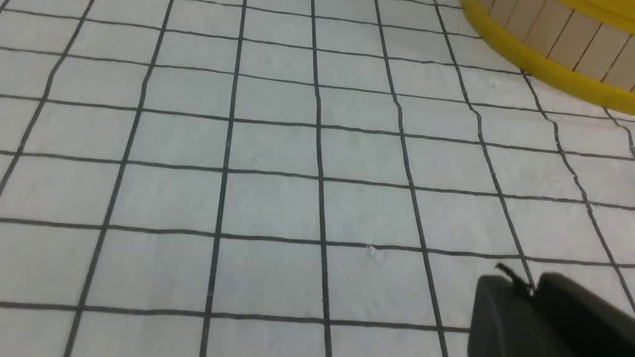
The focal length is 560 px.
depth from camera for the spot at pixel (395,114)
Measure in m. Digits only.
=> 0.326
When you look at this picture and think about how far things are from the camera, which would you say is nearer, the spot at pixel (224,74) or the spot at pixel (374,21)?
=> spot at pixel (224,74)
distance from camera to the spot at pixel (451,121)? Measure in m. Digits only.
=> 0.330
